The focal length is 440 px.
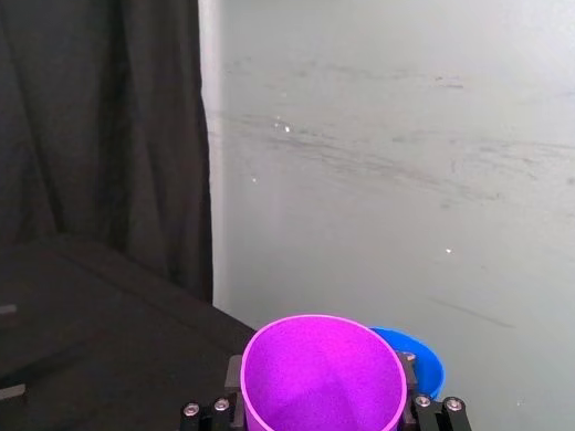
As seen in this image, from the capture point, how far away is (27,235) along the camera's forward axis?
759 millimetres

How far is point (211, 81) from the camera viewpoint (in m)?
0.88

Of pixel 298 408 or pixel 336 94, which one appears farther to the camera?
pixel 336 94

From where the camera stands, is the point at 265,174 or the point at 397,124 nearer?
the point at 397,124

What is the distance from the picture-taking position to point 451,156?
616mm

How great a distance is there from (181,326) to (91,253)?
0.919ft

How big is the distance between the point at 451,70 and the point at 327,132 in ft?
0.73

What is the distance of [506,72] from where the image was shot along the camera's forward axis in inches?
21.43

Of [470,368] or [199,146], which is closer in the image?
[470,368]

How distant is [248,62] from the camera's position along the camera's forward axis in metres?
0.81

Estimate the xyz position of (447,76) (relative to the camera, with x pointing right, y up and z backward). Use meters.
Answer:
(0.216, 0.187, -0.593)

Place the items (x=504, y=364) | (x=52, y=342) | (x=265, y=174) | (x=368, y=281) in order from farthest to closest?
(x=265, y=174) → (x=368, y=281) → (x=504, y=364) → (x=52, y=342)

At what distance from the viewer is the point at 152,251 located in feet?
3.00

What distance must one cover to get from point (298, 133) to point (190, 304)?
366 mm

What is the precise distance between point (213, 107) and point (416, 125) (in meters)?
0.44

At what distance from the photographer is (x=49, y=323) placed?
21.20 inches

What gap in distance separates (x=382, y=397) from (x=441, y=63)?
544mm

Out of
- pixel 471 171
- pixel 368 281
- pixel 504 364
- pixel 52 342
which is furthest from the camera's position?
pixel 368 281

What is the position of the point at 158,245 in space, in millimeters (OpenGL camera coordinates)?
(-272, -64, -915)

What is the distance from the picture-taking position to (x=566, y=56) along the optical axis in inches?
19.73

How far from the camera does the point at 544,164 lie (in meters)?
0.54

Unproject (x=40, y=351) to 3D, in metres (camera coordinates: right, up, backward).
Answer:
(-0.282, -0.156, -0.486)

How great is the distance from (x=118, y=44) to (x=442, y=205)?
0.60 m
